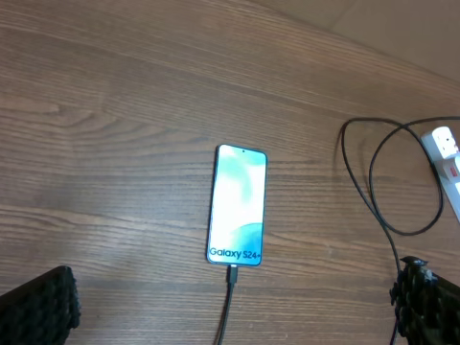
left/right distance from the fingertips to the phone at <240, 178>
18 millimeters to the right

Tool tip moves 400 millimeters along its heading. Still short of the phone at <240, 178> afterwards? Return a boolean.
false

